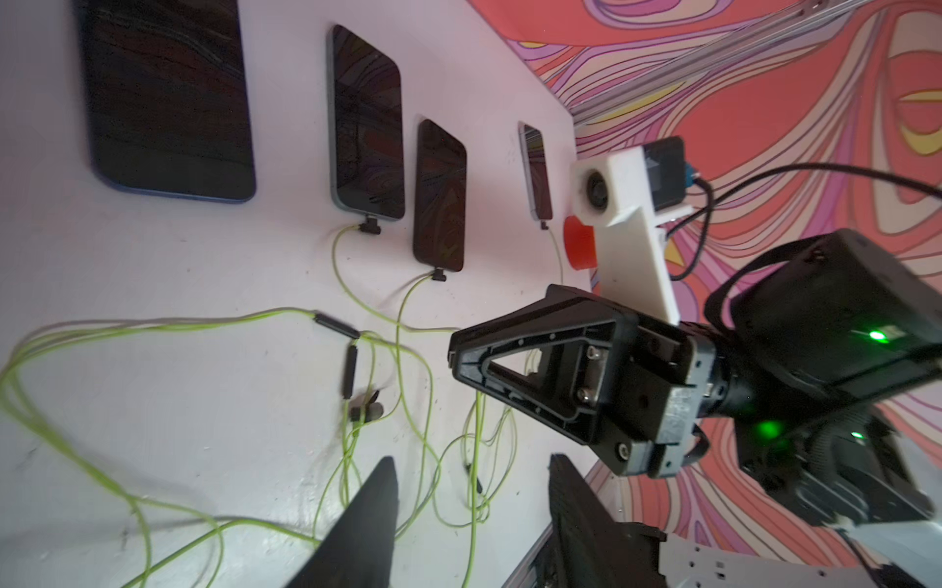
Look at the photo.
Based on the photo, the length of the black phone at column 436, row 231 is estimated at 15 cm.
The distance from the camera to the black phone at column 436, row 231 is 35 cm.
